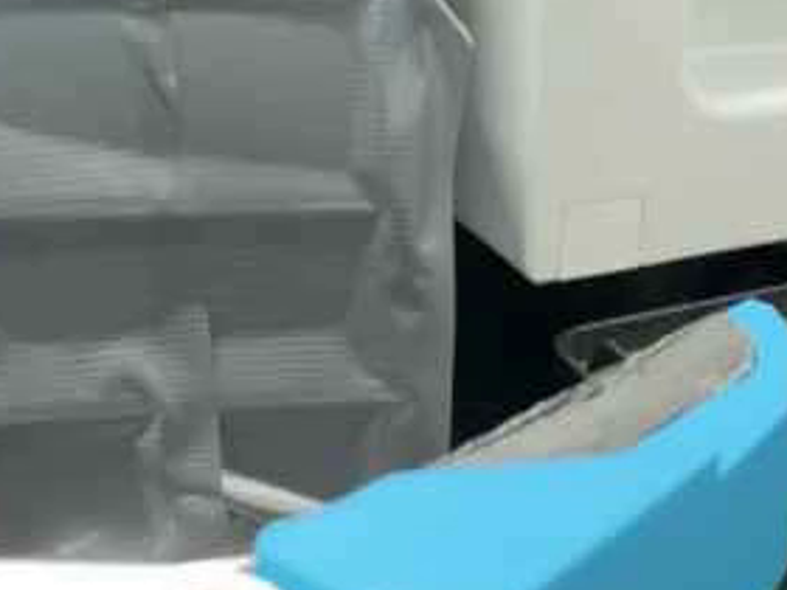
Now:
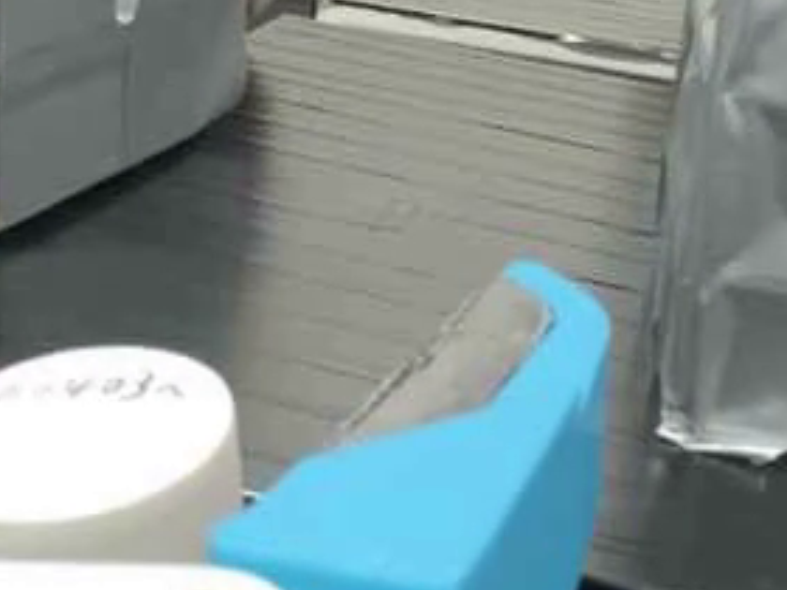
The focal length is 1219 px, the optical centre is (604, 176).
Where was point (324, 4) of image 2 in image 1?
out of view
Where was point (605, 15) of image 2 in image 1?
hidden
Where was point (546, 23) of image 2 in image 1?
hidden
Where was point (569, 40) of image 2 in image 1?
hidden
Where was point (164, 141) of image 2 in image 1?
out of view
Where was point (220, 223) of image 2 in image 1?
out of view
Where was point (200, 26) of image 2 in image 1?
out of view
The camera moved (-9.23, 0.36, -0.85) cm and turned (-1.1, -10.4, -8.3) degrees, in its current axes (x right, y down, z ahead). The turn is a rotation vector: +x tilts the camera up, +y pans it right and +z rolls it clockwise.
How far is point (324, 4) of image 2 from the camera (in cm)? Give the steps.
Same point in image 1: out of view, so can't triangulate
Depth by eye ≈ 49.9 cm
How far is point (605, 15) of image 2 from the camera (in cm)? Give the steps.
Same point in image 1: hidden, so can't triangulate
Depth by eye ≈ 52.2 cm
